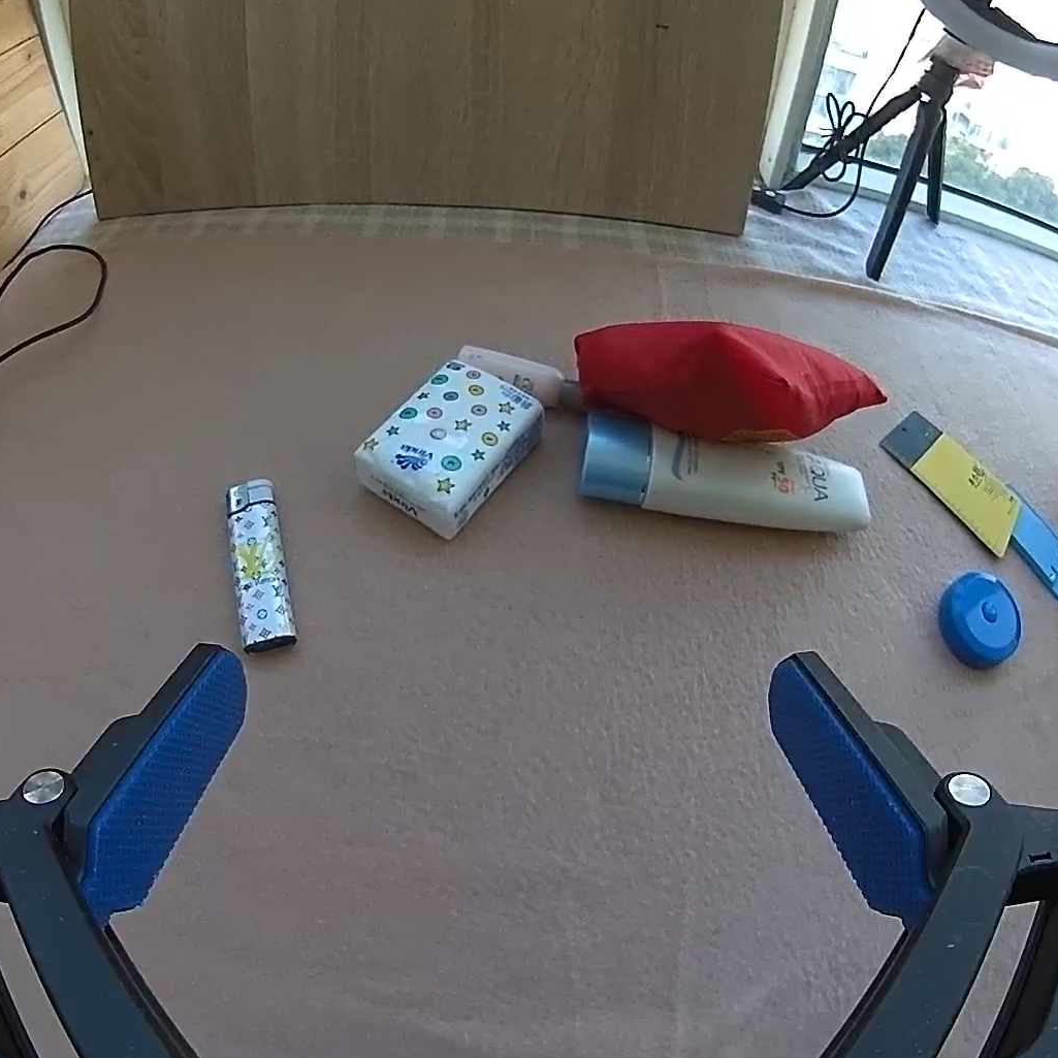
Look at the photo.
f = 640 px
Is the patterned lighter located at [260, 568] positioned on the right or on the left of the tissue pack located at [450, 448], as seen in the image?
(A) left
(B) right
A
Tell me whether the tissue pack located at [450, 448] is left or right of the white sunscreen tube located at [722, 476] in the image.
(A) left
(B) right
A
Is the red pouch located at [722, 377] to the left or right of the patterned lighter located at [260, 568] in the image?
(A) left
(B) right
B
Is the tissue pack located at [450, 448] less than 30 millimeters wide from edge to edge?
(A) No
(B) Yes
A
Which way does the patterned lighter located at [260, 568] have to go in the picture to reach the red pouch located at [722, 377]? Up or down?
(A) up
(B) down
A
